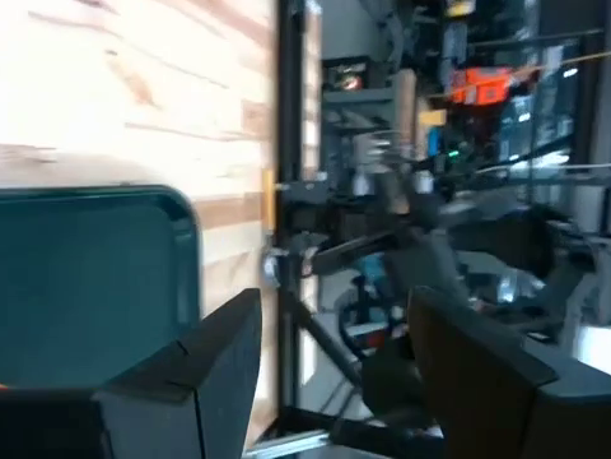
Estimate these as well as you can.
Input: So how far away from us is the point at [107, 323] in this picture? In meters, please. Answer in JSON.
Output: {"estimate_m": 0.382}
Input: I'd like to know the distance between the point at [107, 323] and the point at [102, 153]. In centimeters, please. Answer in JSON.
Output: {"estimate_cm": 15.8}
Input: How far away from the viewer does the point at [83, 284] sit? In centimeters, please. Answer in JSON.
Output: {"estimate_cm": 35.5}
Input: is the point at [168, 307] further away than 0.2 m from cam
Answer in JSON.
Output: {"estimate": true}
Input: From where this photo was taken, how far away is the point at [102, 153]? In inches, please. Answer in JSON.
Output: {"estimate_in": 14.5}
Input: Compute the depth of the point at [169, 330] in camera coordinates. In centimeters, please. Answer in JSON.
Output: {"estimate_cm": 46.6}
